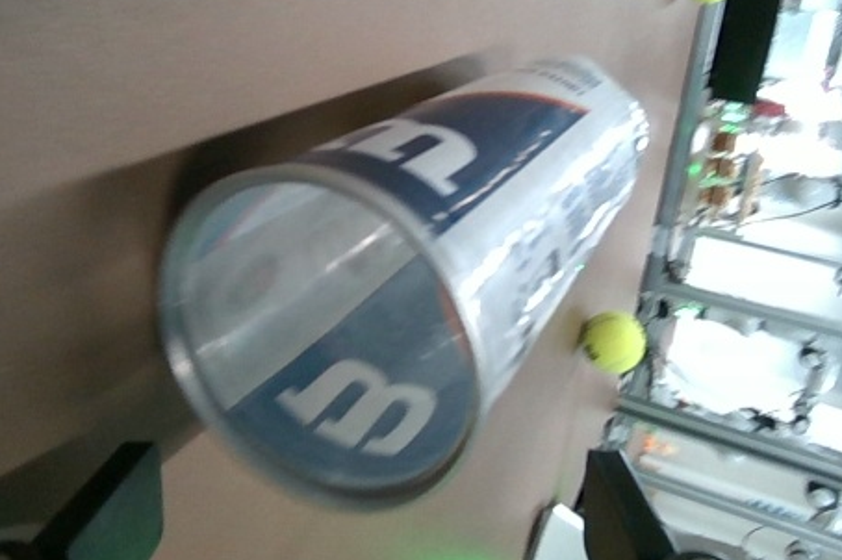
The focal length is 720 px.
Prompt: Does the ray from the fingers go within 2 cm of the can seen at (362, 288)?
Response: no

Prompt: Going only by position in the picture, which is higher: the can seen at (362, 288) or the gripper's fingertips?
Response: the can seen at (362, 288)

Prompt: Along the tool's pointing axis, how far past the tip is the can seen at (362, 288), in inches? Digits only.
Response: 1.2

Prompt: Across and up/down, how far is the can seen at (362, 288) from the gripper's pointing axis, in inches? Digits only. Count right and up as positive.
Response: [-0.2, 1.6]

